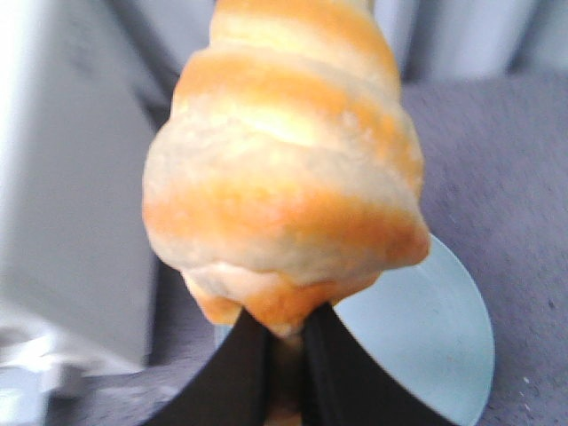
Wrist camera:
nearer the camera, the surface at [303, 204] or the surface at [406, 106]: surface at [303, 204]
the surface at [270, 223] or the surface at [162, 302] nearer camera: surface at [270, 223]
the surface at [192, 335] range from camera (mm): 346
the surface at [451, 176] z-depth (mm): 407
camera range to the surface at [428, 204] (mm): 392
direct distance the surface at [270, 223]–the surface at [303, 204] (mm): 8
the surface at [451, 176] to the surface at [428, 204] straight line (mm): 40
